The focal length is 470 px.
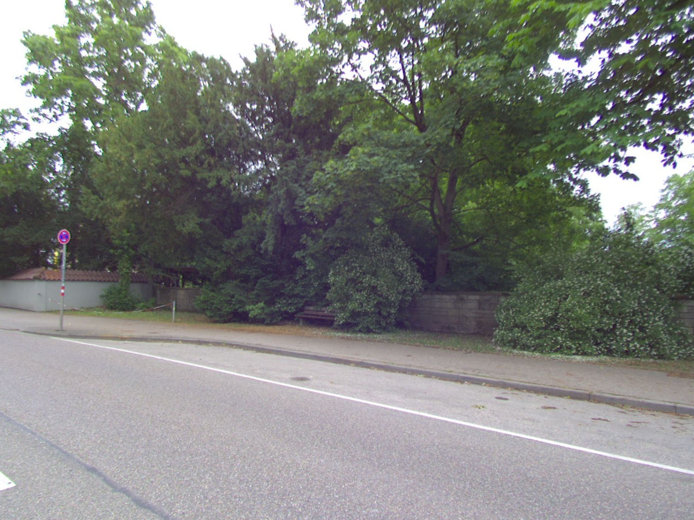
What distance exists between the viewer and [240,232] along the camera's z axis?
54.0ft

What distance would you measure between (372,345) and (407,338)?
1584mm

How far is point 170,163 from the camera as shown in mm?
15017

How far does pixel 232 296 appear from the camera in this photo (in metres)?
16.5

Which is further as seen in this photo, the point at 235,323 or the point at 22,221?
the point at 22,221

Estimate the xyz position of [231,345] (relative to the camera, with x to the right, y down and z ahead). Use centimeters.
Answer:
(-290, 209, 1150)

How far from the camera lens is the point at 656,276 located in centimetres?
1075

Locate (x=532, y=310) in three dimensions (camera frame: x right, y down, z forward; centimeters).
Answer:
(419, 112, 1102)

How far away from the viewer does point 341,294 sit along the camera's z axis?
13.9 metres

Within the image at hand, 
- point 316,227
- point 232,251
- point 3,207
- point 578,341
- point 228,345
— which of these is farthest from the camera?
point 3,207

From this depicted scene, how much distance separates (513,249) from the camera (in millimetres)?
18095

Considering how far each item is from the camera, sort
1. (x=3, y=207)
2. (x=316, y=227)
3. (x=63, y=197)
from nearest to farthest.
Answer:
(x=316, y=227)
(x=3, y=207)
(x=63, y=197)

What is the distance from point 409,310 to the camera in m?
16.0

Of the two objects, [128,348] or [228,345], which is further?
[228,345]

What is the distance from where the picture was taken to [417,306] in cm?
1586

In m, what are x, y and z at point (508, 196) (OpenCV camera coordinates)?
(6.89, -2.66, 20.72)

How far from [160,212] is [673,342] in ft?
49.2

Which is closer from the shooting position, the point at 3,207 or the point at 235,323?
the point at 235,323

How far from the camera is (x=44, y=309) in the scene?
20.8 meters

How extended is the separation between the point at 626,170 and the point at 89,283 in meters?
22.7

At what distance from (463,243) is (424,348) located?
723 cm

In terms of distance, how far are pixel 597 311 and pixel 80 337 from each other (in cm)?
1278

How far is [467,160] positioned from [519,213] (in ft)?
20.9
